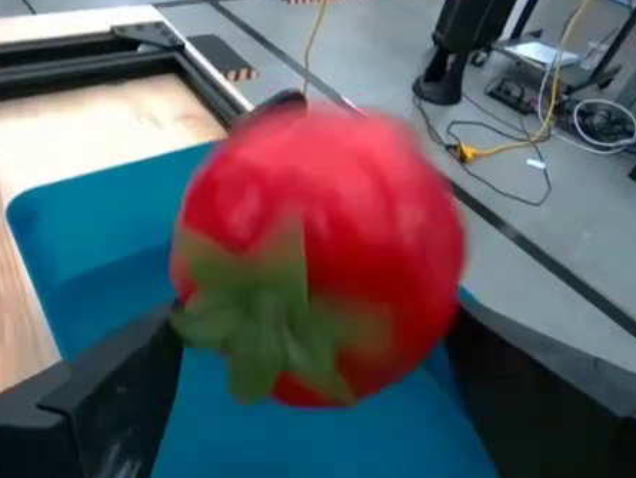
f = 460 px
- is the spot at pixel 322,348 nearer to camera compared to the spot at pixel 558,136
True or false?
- true
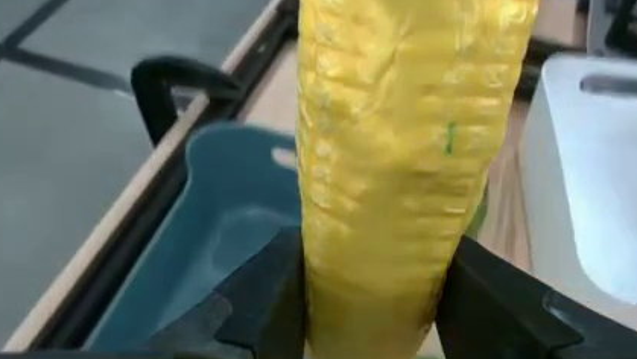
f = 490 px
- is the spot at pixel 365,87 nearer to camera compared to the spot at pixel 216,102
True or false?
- true
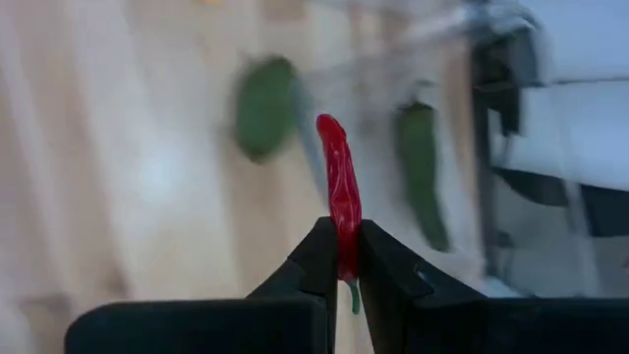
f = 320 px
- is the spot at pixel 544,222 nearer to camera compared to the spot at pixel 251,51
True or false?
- false
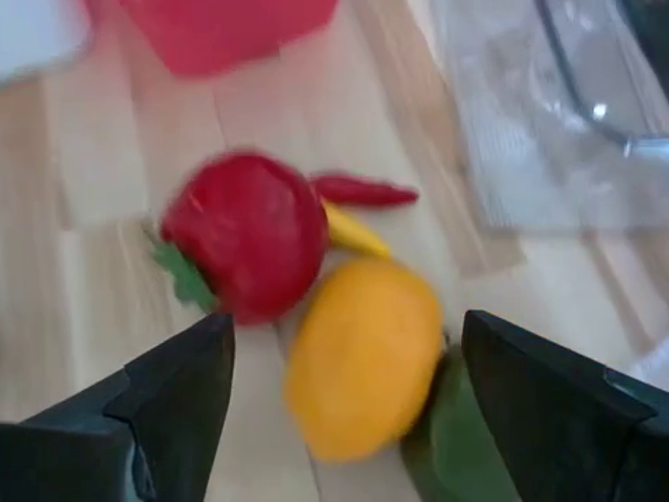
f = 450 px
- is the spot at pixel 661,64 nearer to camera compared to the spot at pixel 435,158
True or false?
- false
